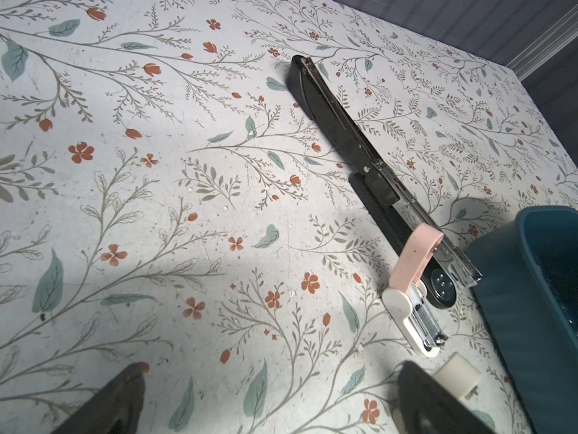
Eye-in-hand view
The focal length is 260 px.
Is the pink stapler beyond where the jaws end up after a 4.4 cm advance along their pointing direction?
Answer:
yes
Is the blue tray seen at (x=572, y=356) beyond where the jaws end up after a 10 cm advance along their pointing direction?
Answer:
no
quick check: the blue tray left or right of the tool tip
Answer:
right
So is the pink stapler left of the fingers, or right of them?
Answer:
right
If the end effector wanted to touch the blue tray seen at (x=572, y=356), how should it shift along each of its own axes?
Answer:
right: 22.7 cm, down: 7.8 cm and forward: 6.8 cm
